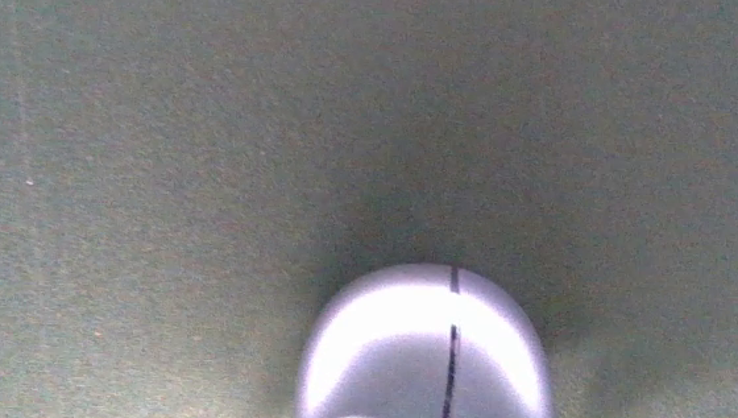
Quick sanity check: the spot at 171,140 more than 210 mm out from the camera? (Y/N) N.
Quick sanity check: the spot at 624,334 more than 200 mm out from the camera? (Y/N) N.
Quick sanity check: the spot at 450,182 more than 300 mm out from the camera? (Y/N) N.
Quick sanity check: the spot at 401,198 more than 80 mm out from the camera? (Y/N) Y.
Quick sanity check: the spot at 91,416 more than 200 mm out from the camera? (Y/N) N.
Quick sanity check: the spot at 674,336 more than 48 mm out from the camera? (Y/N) Y.
